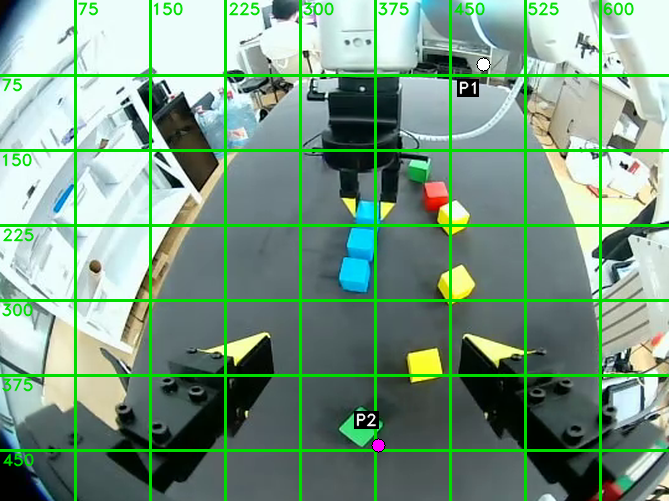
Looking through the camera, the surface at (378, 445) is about 21.7 cm away.
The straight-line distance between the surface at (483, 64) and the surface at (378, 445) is 308.7 cm.
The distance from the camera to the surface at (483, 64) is 186.8 cm.
